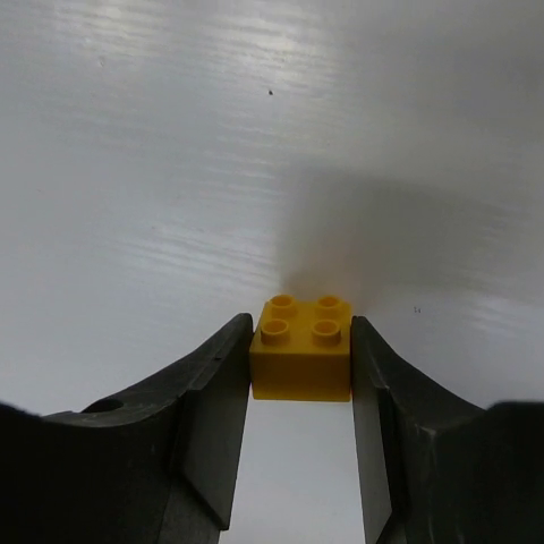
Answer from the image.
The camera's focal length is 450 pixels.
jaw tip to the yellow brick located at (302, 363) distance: 1.9 cm
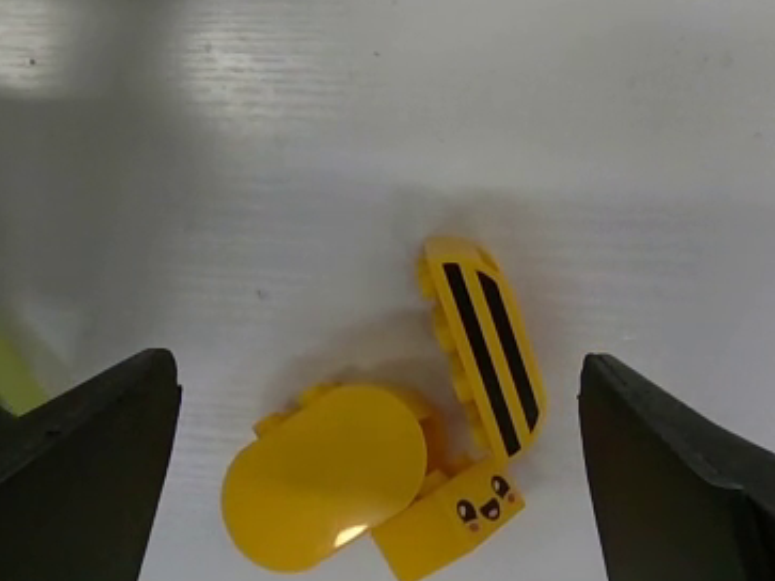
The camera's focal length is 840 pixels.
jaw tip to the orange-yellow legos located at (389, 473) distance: 8.8 cm
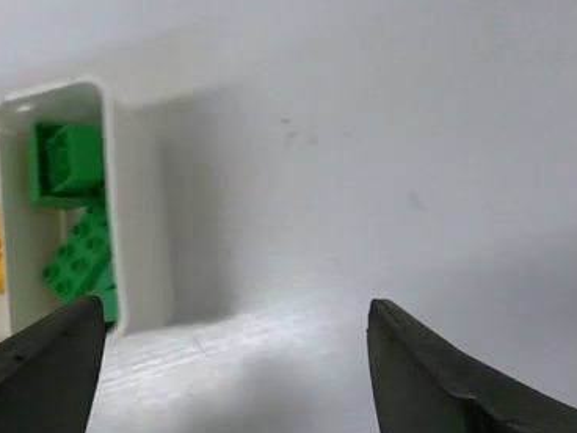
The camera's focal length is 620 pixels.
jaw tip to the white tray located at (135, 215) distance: 19.8 cm
